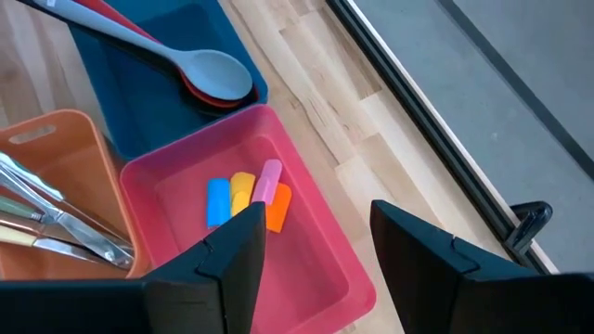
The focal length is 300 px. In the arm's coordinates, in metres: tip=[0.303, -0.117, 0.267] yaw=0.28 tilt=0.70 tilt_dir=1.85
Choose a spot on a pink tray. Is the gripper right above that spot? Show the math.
Pink tray: at (316, 295)
Spot straight below the gripper: (303, 254)
Gap right in the picture ~ 0.016 m
Gap up in the picture ~ -0.047 m
Picture right, in the arm's axes = (cos(yaw), sin(yaw)) = (cos(0.28), sin(0.28)) = (0.961, 0.276)
Picture up, in the arm's axes = (-sin(yaw), cos(yaw)) = (-0.276, 0.961)
Move = gap right * picture right + gap up * picture up = 0.016 * (0.961, 0.276) + (-0.047) * (-0.276, 0.961) = (0.028, -0.041) m
New position = tip + move = (0.303, -0.117) + (0.028, -0.041) = (0.331, -0.158) m
Length of the move = sqrt(0.028**2 + (-0.041)**2) = 0.050 m
Lined up (within 0.02 m)? 0.050 >= 0.02, so no
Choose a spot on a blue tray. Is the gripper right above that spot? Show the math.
Blue tray: at (153, 114)
Spot straight below the gripper: (303, 254)
Gap right in the picture ~ -0.207 m
Gap up in the picture ~ 0.184 m
Picture right, in the arm's axes = (cos(yaw), sin(yaw)) = (cos(0.28), sin(0.28)) = (0.961, 0.276)
Picture up, in the arm's axes = (-sin(yaw), cos(yaw)) = (-0.276, 0.961)
Move = gap right * picture right + gap up * picture up = -0.207 * (0.961, 0.276) + 0.184 * (-0.276, 0.961) = (-0.250, 0.120) m
New position = tip + move = (0.303, -0.117) + (-0.250, 0.120) = (0.053, 0.003) m
Length of the move = sqrt((-0.250)**2 + 0.120**2) = 0.277 m
Lined up (within 0.02 m)? 0.277 >= 0.02, so no
